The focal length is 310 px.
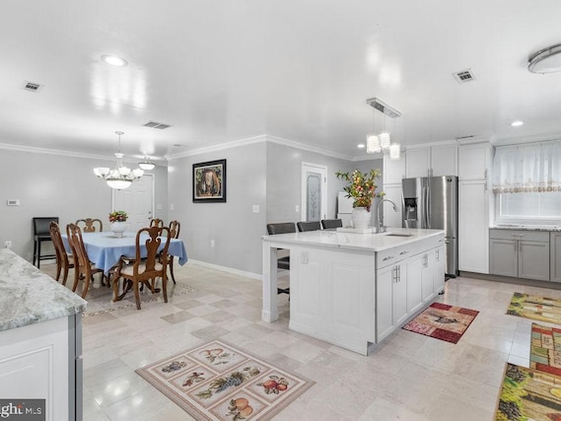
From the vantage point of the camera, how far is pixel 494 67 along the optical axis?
2.54 meters

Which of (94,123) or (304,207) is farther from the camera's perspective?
(304,207)

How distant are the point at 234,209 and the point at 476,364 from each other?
424 cm

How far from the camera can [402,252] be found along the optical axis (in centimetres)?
293

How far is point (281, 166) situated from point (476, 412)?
169 inches

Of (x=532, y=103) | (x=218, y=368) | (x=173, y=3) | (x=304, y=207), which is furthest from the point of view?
(x=304, y=207)

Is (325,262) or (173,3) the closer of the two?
(173,3)

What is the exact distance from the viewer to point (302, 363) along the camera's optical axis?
7.92ft

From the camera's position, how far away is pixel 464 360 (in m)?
2.43

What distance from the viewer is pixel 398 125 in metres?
4.44

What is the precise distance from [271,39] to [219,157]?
394cm

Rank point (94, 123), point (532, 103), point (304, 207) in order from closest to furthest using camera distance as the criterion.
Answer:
1. point (532, 103)
2. point (94, 123)
3. point (304, 207)

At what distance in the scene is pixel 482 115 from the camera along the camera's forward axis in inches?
152

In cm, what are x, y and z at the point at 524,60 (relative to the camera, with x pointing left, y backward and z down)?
(-193, -242, -119)

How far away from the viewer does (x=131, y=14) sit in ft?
6.38

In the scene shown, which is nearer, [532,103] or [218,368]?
[218,368]

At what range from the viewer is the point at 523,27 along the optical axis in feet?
6.46

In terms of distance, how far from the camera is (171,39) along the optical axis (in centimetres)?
224

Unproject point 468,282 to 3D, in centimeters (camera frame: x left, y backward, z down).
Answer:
(-302, -493, 115)

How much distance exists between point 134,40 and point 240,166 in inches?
133

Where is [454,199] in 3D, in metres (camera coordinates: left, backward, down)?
(-2.92, -5.18, -0.18)

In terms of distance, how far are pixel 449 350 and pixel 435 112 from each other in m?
2.71

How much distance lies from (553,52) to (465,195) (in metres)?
3.40
